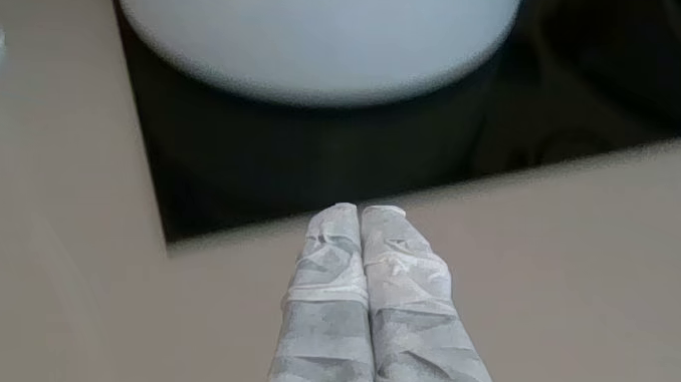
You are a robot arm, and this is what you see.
(1) What is the depth value of the pot @ 313,28? Answer in a sentence.
Solution: Looking through the camera, the pot @ 313,28 is about 42.7 centimetres away.
(2) How long would a straight line from the pot @ 313,28 to the surface at 615,312 be? Answer in a sentence.
Solution: Between the pot @ 313,28 and the surface at 615,312, the distance is 25.0 centimetres.
(3) How far does the surface at 495,173 lie from the point of view of this shot? Answer in a sentence.
Solution: The z-distance from the camera to the surface at 495,173 is 45.0 centimetres.
